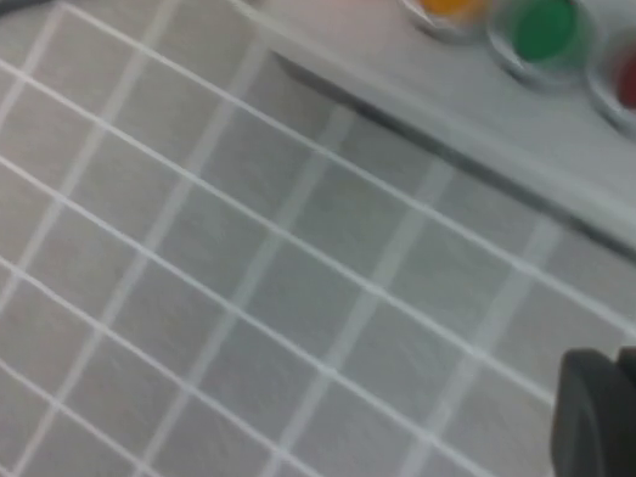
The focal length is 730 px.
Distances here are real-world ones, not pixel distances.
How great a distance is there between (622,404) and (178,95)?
284mm

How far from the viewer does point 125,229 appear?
337 millimetres

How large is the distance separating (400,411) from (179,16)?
205 mm

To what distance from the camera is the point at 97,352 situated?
0.33 m

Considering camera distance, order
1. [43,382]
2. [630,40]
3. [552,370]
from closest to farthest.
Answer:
[630,40] → [552,370] → [43,382]

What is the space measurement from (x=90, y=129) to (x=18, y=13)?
0.07 meters

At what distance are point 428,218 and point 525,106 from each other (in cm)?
7.9

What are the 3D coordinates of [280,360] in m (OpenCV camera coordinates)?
(-0.016, 0.053, 0.314)

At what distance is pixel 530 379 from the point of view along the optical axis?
29.1 cm

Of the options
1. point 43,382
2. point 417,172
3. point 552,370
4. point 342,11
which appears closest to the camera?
point 342,11

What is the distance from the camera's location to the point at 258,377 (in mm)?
315

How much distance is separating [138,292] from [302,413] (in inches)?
3.63

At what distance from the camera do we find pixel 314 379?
0.31m

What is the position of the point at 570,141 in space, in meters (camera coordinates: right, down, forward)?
(0.081, -0.031, 0.237)

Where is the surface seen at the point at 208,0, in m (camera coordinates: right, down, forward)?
(-0.050, -0.109, 0.345)

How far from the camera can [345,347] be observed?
30.9 centimetres

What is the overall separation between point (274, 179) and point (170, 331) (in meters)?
0.08

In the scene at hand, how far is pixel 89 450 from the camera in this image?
0.33m

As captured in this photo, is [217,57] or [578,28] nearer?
[578,28]

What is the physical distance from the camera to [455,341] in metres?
0.30

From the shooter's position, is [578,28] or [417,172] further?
[417,172]

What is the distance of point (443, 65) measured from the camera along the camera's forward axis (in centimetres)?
24.9

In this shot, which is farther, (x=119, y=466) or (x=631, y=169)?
(x=119, y=466)
